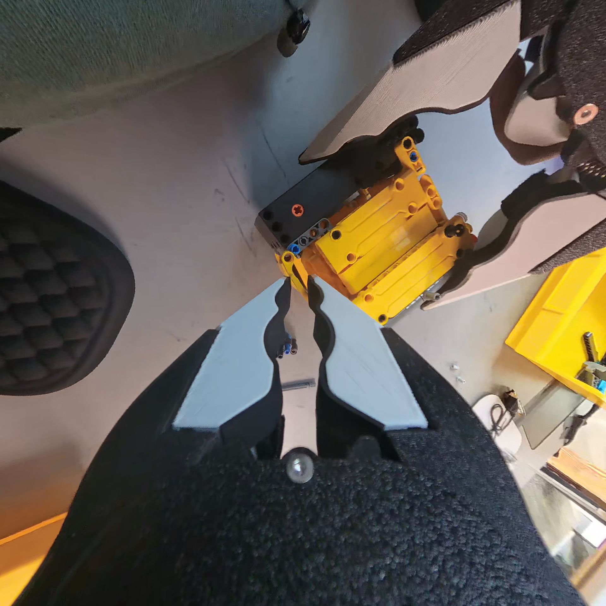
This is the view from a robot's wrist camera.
1. The point at (445,32) is how far from the camera?
[1] 52 millimeters
[2] 170 millimeters
[3] 306 millimeters
[4] 94 millimeters
[4] 94 millimeters
2. Which one is more distant from the lens: the point at (522,300) or the point at (481,163)?
[1] the point at (522,300)
[2] the point at (481,163)
[1] the point at (522,300)
3. Where along the depth axis is the point at (379,375), counting from the camera?
[1] 76 millimeters
[2] 125 millimeters
[1] 76 millimeters
4. Please tell me the depth of the point at (148,210) as seen from the camera.
[1] 947 millimeters
[2] 315 millimeters
[3] 182 millimeters
[4] 546 millimeters
[3] 182 millimeters
5. Depth of the point at (418,387) from the viewer?
[1] 165 millimeters
[2] 73 millimeters
[3] 110 millimeters
[2] 73 millimeters
6. Give me the depth of the point at (290,101).
[1] 193 millimeters
[2] 279 millimeters
[1] 193 millimeters
